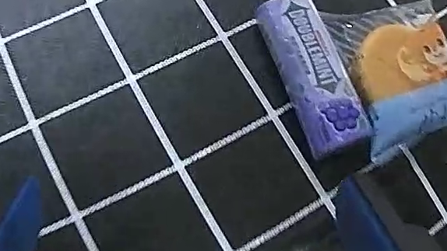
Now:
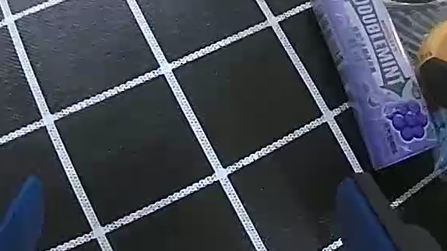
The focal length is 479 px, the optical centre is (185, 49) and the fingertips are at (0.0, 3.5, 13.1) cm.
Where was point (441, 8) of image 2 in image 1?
[376, 17]
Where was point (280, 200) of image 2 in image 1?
[232, 189]
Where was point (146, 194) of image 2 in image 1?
[116, 184]
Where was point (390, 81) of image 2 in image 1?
[323, 81]
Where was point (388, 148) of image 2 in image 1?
[323, 138]
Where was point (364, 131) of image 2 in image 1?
[303, 126]
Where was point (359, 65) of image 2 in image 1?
[295, 69]
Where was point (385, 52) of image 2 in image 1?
[319, 56]
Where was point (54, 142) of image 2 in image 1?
[39, 143]
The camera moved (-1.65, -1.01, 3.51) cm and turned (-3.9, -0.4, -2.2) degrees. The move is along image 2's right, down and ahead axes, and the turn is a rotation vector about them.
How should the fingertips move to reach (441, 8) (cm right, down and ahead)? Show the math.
Match in image 1: (376, 17)
Lens distortion: too large to triangulate
Depth by eye ≈ 20.0 cm
Right of the camera ≈ 11.9 cm
Down from the camera ≈ -1.9 cm
Offset = (right, down, depth) − fingertips = (11.9, -1.9, 20.0) − (0.0, 3.5, 13.1) = (11.9, -5.4, 6.9) cm
Between the fingers? no
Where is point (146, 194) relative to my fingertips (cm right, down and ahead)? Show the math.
Match in image 1: (116, 184)
Lens distortion: small
With the camera's turn undone = (116, 184) rotated by (3.9, 0.4, 2.2) degrees = (116, 147)
Shift in y = 147 − 194 = -47 px
Pixels from centre = 147 − 49 = 98 px
Depth = (focal length × move down − pixels from centre × move ahead) / shift = (479 × (-1.01) − 98 × 3.51) / (-47) = (-483.79 − 343.98) / (-47) = -827.77 / (-47) = 17.6 cm
Right of the camera ≈ -1.5 cm
Down from the camera ≈ 5.5 cm
Offset = (right, down, depth) − fingertips = (-1.5, 5.5, 17.6) − (0.0, 3.5, 13.1) = (-1.5, 2.0, 4.5) cm
Between the fingers? no
